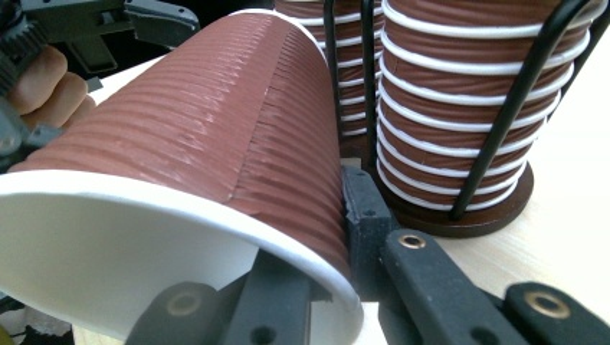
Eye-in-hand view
**Question:** which is deeper point (475,206) or point (393,253)
**Answer:** Point (475,206) is deeper.

**Question:** which is deeper point (406,223) or point (346,107)
**Answer:** Point (346,107) is deeper.

**Question:** which is deeper point (39,82) or point (337,272)
**Answer:** Point (39,82) is deeper.

